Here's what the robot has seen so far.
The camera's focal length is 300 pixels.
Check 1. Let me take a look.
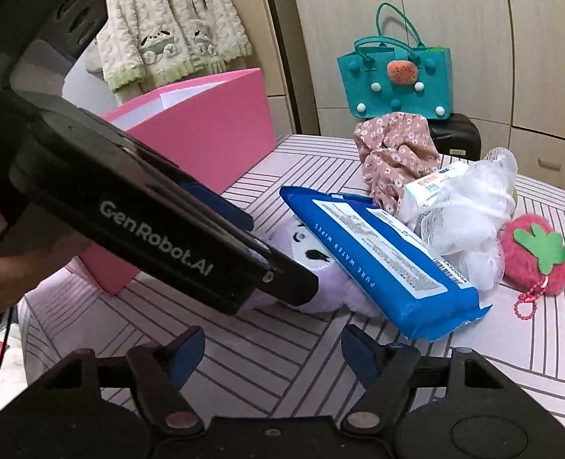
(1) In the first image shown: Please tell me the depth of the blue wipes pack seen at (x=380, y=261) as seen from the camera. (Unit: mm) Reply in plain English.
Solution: Roughly 140 millimetres from the viewpoint.
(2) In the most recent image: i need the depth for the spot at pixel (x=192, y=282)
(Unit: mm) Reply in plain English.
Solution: It's about 82 millimetres away.
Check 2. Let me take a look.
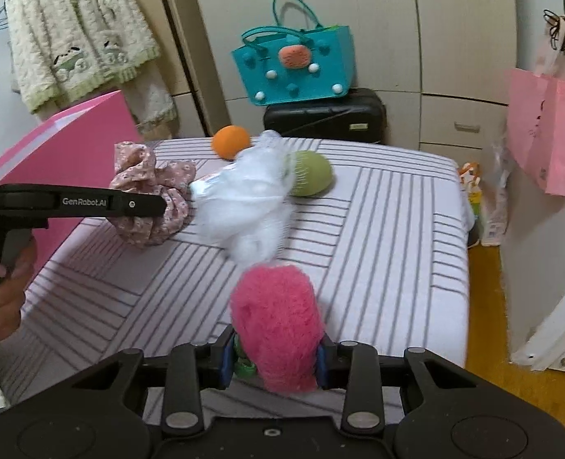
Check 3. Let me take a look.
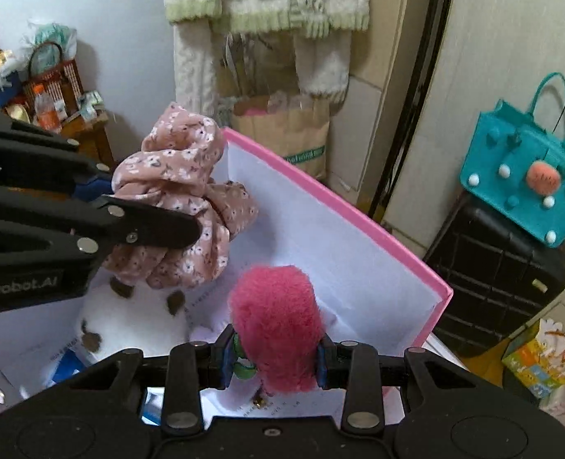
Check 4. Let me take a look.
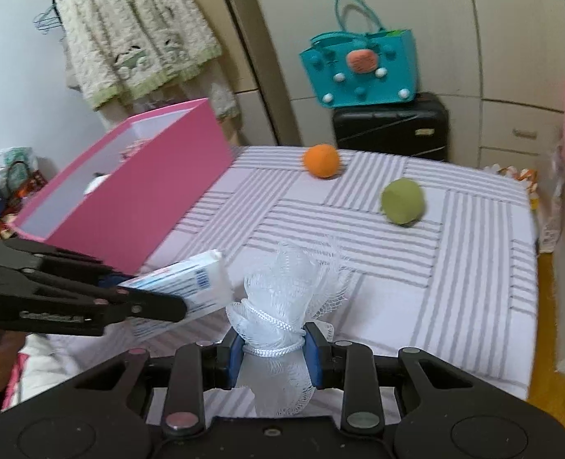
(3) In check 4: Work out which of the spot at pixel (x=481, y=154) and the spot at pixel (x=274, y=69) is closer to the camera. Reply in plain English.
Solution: The spot at pixel (x=481, y=154) is nearer the lens.
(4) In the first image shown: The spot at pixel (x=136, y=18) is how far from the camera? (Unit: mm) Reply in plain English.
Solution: Maybe 739 millimetres.
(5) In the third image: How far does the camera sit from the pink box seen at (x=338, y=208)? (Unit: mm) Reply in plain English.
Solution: Depth: 192 millimetres.
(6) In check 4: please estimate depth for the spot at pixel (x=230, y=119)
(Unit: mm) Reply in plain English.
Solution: Looks like 1309 millimetres.
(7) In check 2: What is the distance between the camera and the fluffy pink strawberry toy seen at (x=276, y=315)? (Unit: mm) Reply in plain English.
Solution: Maybe 110 millimetres.
